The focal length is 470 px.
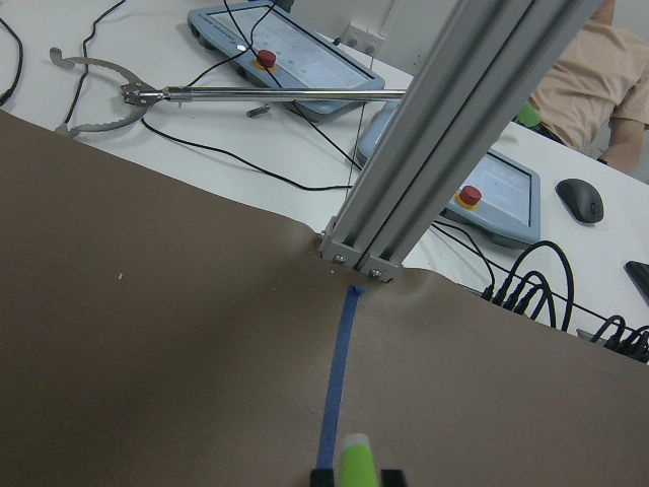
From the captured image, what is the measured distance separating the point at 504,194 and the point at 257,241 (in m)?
0.50

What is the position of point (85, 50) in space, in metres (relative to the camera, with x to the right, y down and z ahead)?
(-0.331, -0.271, 0.651)

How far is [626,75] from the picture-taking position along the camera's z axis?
143.5 centimetres

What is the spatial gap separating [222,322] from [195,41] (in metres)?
0.61

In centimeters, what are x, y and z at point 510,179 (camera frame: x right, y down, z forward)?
(31.1, -11.1, 78.7)

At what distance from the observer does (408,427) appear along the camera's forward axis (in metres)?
0.32

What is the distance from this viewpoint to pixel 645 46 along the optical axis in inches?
57.71

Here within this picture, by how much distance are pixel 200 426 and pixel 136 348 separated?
0.205ft

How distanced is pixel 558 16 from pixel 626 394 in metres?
0.34

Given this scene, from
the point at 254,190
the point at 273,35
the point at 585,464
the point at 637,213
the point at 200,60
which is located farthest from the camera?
the point at 637,213

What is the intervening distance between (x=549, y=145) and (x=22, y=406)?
3.478 ft

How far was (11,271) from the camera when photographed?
29.1 cm

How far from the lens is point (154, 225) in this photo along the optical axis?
1.165ft

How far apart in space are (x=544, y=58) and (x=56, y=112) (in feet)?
1.74

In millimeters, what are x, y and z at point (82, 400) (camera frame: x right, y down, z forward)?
(-133, 85, 258)

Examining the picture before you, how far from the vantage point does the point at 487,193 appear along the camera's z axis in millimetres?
725

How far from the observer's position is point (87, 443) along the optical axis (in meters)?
0.24

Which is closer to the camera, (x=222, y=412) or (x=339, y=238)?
(x=222, y=412)

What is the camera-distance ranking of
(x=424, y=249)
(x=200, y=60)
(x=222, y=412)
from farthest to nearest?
(x=200, y=60)
(x=424, y=249)
(x=222, y=412)

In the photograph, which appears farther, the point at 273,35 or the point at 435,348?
the point at 273,35

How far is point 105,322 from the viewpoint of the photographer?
29.2 cm

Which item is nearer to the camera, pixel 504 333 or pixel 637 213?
pixel 504 333

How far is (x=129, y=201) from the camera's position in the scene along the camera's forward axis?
1.188 feet
